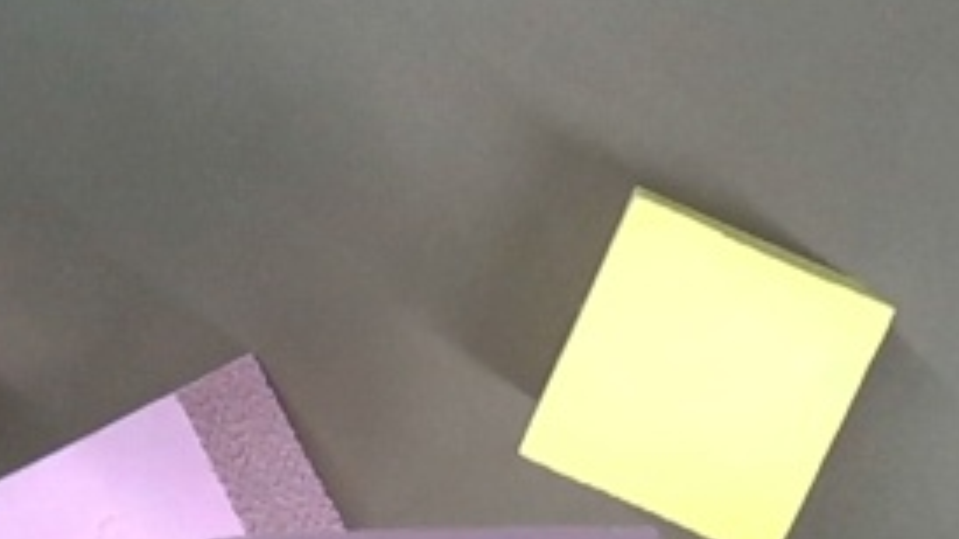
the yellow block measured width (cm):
6.1
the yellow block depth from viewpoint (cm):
28.9
